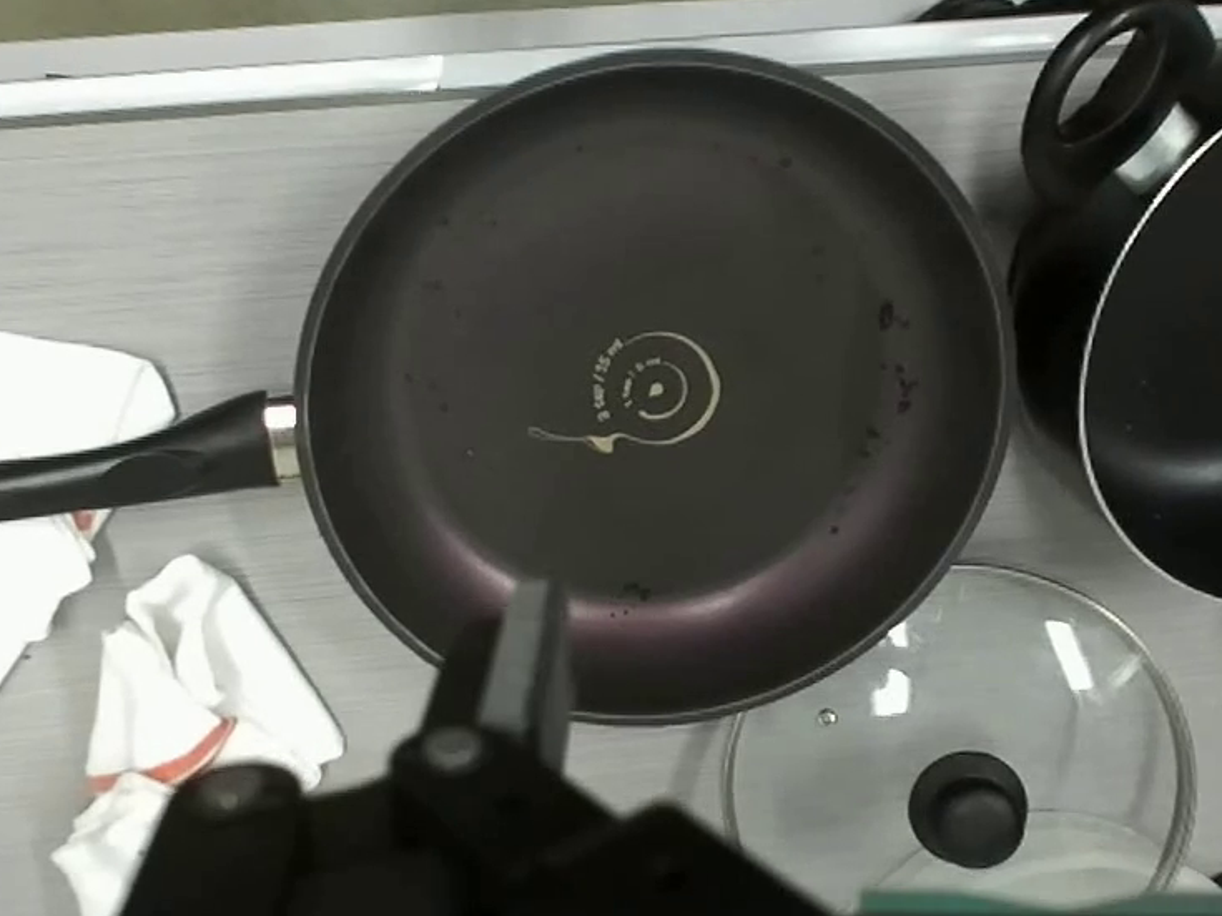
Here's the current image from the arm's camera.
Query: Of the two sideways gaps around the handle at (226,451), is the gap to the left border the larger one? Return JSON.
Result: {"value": "no"}
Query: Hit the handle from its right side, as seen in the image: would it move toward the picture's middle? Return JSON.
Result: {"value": "no"}
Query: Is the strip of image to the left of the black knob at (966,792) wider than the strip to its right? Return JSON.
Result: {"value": "yes"}
